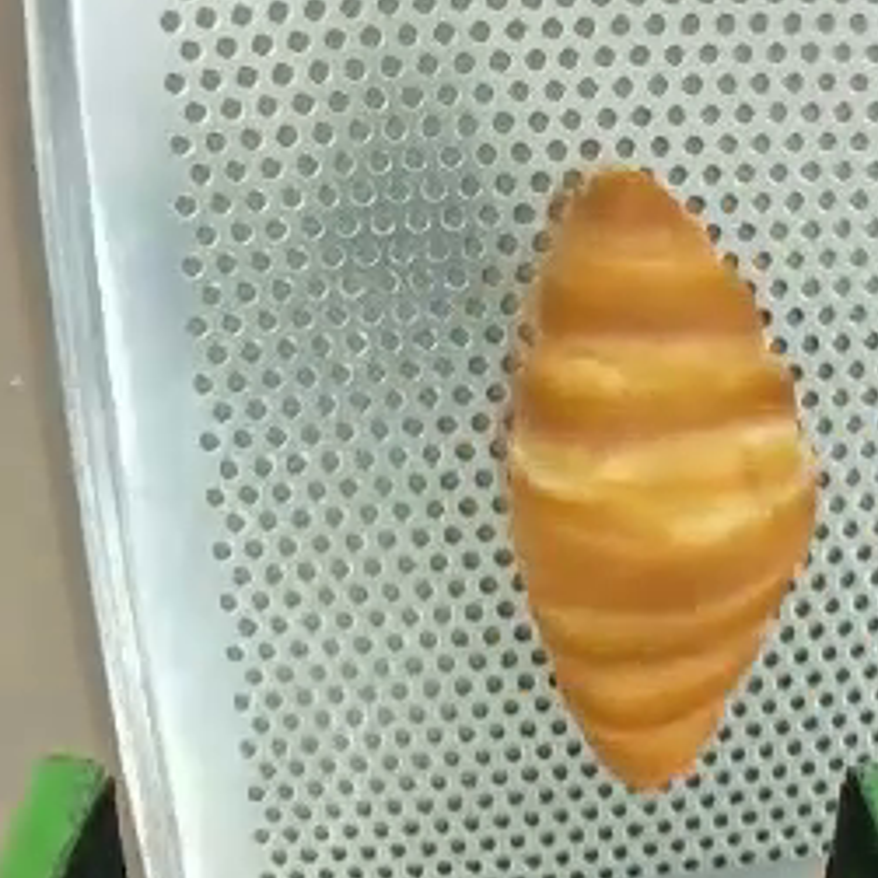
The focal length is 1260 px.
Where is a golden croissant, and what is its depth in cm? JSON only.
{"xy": [662, 463], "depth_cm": 25.7}
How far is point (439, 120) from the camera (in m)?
0.277
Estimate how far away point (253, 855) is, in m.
0.328
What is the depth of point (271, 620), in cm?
30.9
